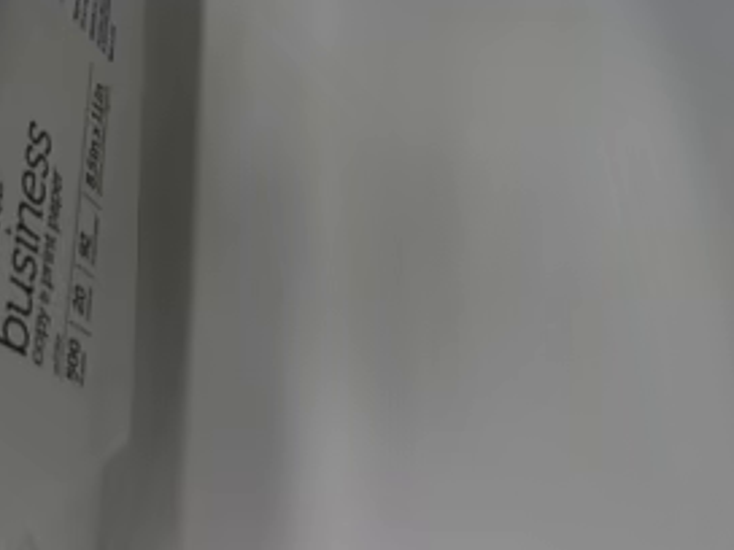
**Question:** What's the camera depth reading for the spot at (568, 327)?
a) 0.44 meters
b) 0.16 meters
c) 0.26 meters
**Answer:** b)

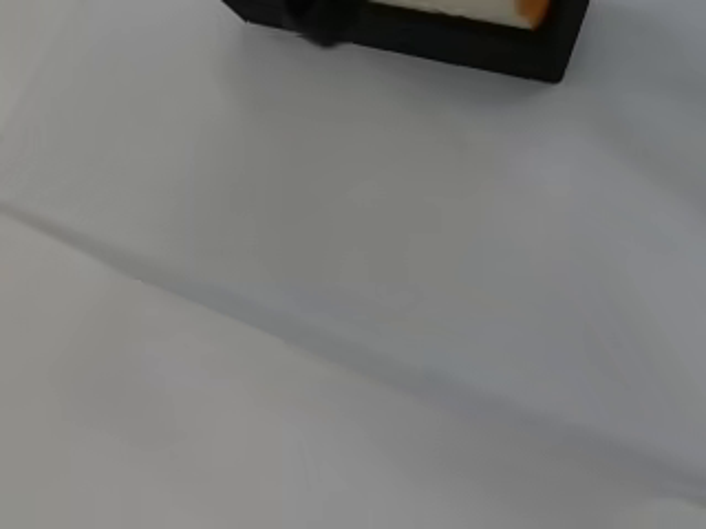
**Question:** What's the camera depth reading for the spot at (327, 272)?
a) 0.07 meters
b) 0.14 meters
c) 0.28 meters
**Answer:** c)

